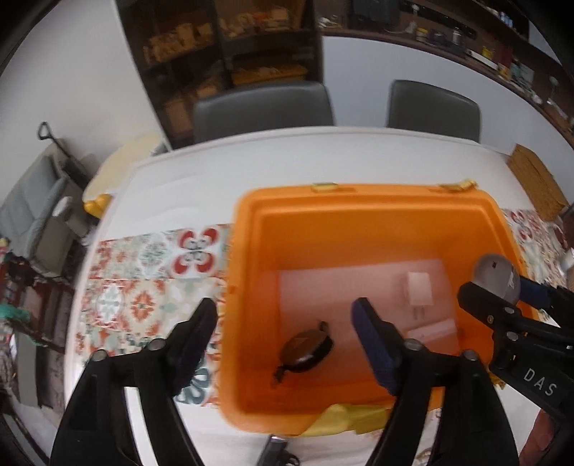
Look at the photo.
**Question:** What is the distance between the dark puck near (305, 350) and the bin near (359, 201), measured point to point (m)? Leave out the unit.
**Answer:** 0.150

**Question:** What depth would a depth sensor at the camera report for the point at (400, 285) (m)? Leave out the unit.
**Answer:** 0.269

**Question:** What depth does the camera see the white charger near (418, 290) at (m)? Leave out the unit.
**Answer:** 0.238

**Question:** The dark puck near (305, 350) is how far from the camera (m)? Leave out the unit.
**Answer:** 0.196

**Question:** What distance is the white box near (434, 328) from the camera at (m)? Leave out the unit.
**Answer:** 0.213

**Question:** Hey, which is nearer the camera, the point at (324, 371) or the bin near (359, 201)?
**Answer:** bin near (359, 201)

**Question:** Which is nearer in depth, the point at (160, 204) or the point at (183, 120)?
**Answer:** point at (160, 204)

